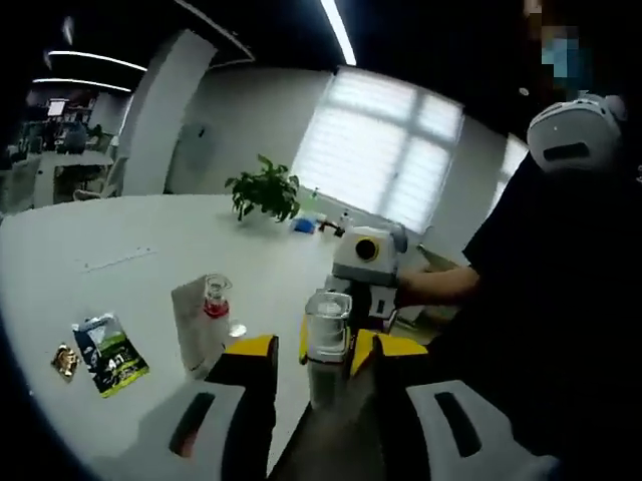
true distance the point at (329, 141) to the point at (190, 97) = 2.15 m
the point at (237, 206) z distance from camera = 0.93 m
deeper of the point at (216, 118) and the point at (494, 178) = the point at (216, 118)
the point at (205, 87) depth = 2.61 m
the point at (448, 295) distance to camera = 0.31 m
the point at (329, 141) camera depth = 2.39 m
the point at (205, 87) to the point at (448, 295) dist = 4.36 m
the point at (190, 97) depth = 2.02 m
